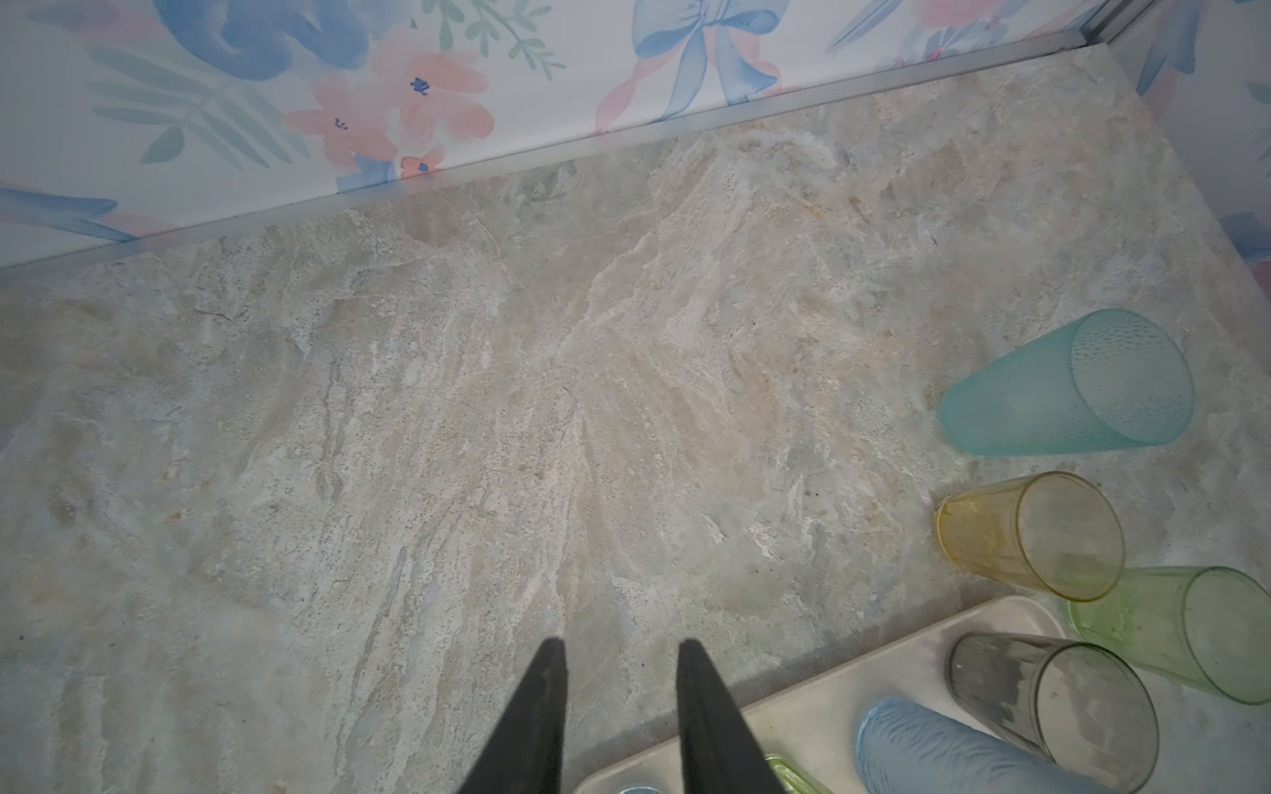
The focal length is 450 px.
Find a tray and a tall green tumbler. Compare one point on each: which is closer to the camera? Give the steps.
Tray: pixel (805, 720), depth ≈ 31.0 cm
Tall green tumbler: pixel (1092, 390), depth ≈ 26.6 cm
Compare the depths: 26.6 < 31.0
Closer: tall green tumbler
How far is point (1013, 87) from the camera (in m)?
0.472
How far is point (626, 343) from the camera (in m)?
0.366
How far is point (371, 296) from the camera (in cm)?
35.6
